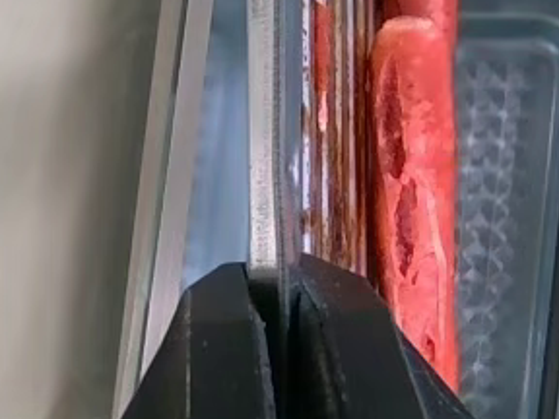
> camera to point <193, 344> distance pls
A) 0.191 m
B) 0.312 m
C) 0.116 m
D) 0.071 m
D)
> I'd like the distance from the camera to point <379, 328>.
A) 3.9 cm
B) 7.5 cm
B)
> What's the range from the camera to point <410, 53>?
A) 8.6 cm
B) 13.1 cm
B)
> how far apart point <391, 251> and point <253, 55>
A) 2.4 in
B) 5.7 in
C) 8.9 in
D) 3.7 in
A)
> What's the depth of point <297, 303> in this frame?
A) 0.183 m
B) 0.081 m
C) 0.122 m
B)
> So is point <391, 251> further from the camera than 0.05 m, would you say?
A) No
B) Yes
B)
